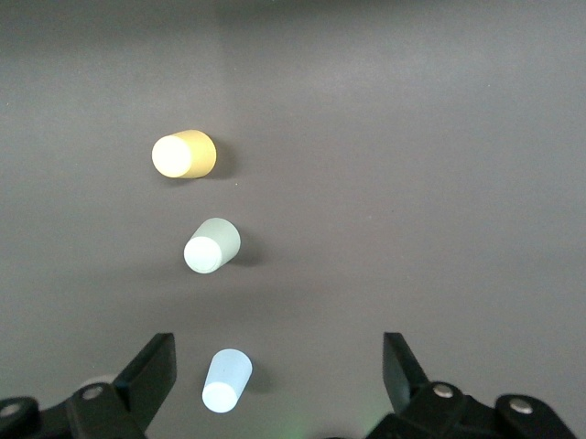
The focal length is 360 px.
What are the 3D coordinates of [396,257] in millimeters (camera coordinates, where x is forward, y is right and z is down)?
(588, 167, 61)

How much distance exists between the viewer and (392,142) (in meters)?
0.55

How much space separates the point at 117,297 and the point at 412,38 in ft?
2.11

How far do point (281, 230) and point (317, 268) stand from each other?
0.09 meters

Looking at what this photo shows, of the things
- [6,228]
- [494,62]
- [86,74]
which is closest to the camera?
[494,62]

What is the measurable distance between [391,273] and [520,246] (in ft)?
0.69

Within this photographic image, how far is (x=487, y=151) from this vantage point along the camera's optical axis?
21.34 inches

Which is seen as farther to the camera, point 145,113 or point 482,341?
point 482,341

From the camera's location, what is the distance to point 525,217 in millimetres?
562

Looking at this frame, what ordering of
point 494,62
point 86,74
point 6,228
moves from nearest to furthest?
point 494,62 → point 86,74 → point 6,228

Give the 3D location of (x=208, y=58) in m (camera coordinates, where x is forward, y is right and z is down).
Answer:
(0.533, -0.132, -0.245)

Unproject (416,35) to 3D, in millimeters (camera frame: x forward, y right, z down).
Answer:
(510, 175, -270)

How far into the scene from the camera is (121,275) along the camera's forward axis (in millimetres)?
620

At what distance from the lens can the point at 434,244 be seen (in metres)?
0.58

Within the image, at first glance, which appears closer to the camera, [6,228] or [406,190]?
[406,190]

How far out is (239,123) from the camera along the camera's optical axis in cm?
55.2

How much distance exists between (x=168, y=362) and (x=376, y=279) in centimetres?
49.1

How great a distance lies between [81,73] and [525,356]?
2.869ft

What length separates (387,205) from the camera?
22.40 inches

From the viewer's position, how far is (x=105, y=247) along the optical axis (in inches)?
24.01

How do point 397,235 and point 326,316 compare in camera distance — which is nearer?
point 397,235

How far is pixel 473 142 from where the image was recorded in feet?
1.77

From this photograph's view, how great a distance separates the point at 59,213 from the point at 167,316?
25.6cm
